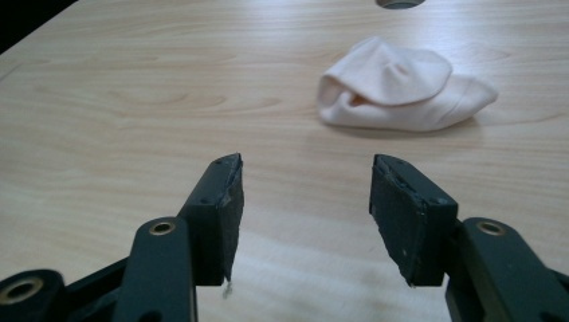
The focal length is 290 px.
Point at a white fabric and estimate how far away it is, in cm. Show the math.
Position in the image: (392, 87)
Edges: (321, 79), (496, 92)
Size in pixels = sqrt((496 - 321)^2 + (92 - 79)^2) = 175 px
Actual size: about 10.2 cm
Distance = focal length * actual size / size in pixels = 290 * 10.2 / 175 = 16.9 cm
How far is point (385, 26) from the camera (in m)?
0.268
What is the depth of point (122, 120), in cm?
26.4
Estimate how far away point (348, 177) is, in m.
0.177
